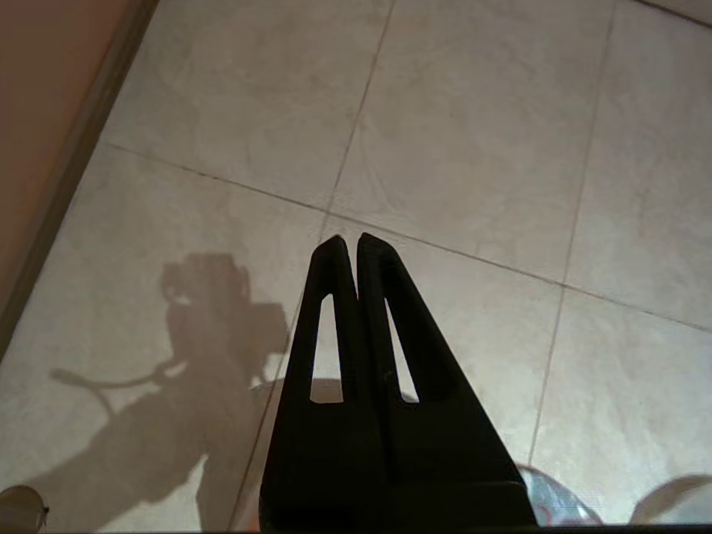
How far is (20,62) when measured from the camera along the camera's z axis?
0.450 m

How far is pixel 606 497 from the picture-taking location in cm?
59.6

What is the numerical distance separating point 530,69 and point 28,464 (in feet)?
2.692

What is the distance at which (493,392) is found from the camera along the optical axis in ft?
2.000

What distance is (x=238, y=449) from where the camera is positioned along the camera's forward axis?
0.561m

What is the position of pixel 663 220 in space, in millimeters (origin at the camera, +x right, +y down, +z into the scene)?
(403, -61, 702)

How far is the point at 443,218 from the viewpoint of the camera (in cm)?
66.3

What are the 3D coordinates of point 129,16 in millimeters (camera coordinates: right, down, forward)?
(-296, -327, 626)

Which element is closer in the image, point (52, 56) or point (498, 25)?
point (52, 56)

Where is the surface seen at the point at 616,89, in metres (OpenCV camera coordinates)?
(0.365, -0.251, 0.748)

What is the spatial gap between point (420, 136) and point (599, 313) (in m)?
0.321

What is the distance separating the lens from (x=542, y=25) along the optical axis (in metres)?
0.762

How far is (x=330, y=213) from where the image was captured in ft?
2.122

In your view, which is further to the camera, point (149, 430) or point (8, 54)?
point (149, 430)

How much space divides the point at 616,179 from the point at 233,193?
1.678 ft

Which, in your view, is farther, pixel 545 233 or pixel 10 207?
pixel 545 233

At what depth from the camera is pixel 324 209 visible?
0.647 m

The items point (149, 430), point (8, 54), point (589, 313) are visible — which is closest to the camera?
point (8, 54)

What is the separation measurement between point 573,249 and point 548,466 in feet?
0.890

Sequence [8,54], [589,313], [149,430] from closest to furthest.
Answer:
[8,54]
[149,430]
[589,313]

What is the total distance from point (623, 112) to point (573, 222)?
188 millimetres

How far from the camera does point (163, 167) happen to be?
0.633 metres

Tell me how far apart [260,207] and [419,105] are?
0.866ft
